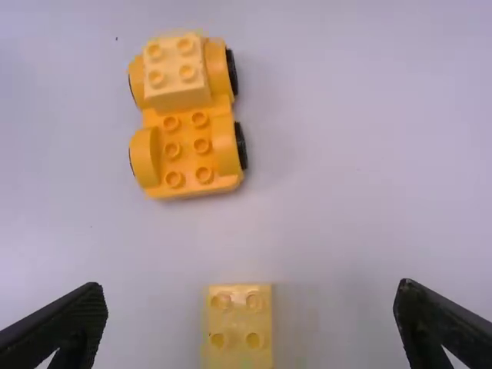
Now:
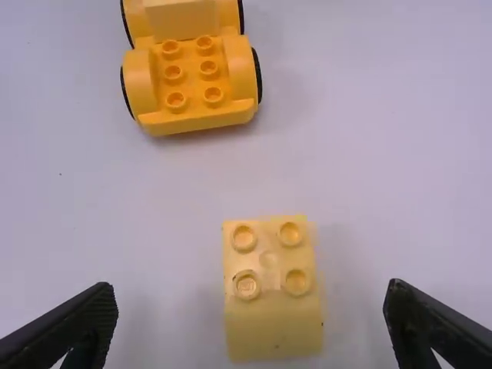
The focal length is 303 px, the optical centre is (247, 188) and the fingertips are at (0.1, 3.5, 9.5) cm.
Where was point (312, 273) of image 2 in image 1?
[267, 335]
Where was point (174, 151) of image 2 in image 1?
[176, 208]
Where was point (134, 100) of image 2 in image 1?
[139, 177]
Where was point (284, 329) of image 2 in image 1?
out of view
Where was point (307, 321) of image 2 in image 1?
out of view
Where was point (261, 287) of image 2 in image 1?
[228, 344]
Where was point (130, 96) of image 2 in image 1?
[136, 173]
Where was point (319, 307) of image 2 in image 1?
[270, 360]
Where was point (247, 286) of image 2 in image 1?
[219, 341]
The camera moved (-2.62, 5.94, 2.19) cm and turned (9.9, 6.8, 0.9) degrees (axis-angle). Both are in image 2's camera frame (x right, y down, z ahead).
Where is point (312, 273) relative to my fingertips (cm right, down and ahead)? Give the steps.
In image 1: (267, 335)
Lens distortion: small
Corrected for the turn = (267, 335) rotated by (-9.9, -6.8, -0.9) degrees = (234, 406)
Disparity in y = 406 - 273 = 133 px
Pixels from centre = 406 - 188 = 218 px
Depth = (focal length * move down - pixels from centre * move ahead) / disparity = (303 * 5.94 - 218 * 2.19) / 133 = (1799.82 - 477.42) / 133 = 1322.4 / 133 = 9.9 cm
Right of the camera = (x - centre x) * depth / focal length = (312 - 247) * 9.9 / 303 = 2.1 cm
Down from the camera = (y - centre y) * depth / focal length = (273 - 188) * 9.9 / 303 = 2.8 cm
From the fingertips = (right, down, depth) - fingertips = (2.1, 2.8, 9.9) - (0.1, 3.5, 9.5) = (2.0, -0.7, 0.4) cm
Between the fingers? maybe
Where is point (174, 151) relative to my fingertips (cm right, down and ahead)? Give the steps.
In image 1: (176, 208)
Lens distortion: small
Corrected for the turn = (176, 208) rotated by (-9.9, -6.8, -0.9) degrees = (135, 265)
Disparity in y = 265 - 151 = 114 px
Pixels from centre = 265 - 188 = 77 px
Depth = (focal length * move down - pixels from centre * move ahead) / disparity = (303 * 5.94 - 77 * 2.19) / 114 = (1799.82 - 168.63) / 114 = 1631.19 / 114 = 14.3 cm
Right of the camera = (x - centre x) * depth / focal length = (174 - 247) * 14.3 / 303 = -3.4 cm
Down from the camera = (y - centre y) * depth / focal length = (151 - 188) * 14.3 / 303 = -1.7 cm
From the fingertips = (right, down, depth) - fingertips = (-3.4, -1.7, 14.3) - (0.1, 3.5, 9.5) = (-3.5, -5.2, 4.8) cm
Between the fingers? no
